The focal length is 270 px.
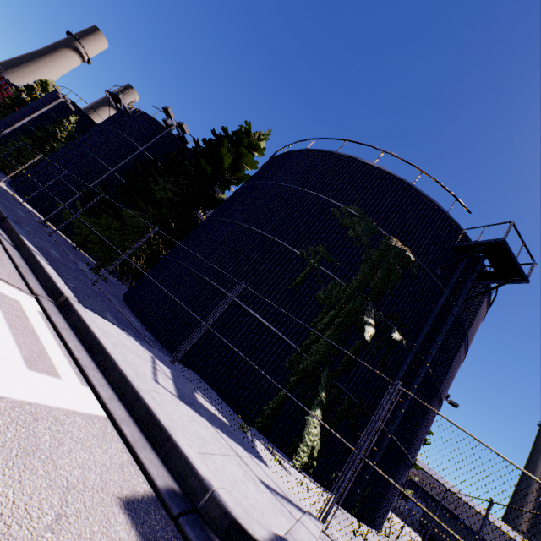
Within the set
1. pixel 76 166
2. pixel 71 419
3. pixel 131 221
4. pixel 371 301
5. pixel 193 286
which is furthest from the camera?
pixel 76 166

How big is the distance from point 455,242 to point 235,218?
10.3 meters

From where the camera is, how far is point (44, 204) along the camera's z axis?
20.4 m

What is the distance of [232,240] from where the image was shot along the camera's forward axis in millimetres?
12203

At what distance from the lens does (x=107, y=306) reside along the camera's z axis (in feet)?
28.0

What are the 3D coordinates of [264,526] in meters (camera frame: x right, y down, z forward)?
(-0.07, 2.80, 2.96)

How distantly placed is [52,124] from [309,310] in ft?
128

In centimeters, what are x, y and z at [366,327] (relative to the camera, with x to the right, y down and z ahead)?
(316, 188, 891)

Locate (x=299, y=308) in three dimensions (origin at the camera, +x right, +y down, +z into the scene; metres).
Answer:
(1.09, 1.40, 10.10)

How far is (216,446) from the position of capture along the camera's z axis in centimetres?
416

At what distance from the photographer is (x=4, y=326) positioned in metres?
3.11

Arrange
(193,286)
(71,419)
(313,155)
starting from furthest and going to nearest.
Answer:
(313,155) > (193,286) > (71,419)

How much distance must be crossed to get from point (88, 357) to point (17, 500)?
8.81 ft

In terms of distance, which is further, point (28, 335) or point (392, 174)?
point (392, 174)

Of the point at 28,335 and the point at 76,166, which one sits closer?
the point at 28,335

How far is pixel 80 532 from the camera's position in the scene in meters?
1.70

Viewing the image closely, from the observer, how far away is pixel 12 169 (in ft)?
91.2

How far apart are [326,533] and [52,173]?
2781 centimetres

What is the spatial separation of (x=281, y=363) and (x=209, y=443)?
18.0 ft

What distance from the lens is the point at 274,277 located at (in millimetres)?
10648

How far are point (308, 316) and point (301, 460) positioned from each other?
4463 millimetres

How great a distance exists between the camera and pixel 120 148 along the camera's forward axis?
2275cm

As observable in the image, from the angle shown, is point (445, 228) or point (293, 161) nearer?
point (445, 228)
